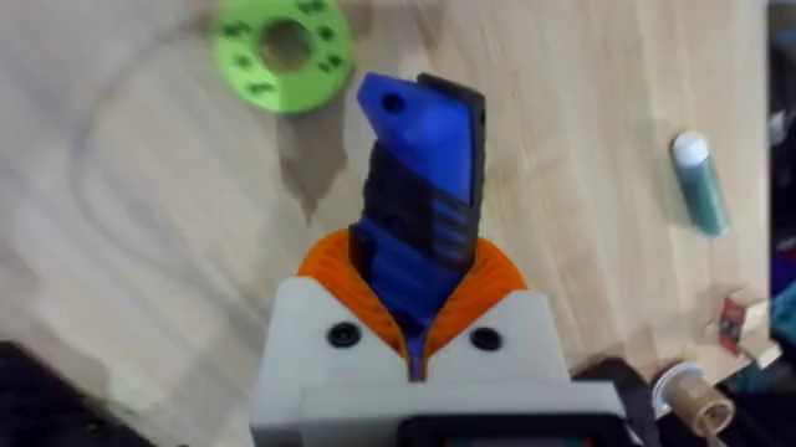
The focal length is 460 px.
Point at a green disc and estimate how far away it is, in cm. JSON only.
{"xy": [291, 91], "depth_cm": 31.2}
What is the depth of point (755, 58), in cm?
44.7
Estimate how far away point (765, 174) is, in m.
0.52
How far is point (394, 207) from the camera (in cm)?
17.1
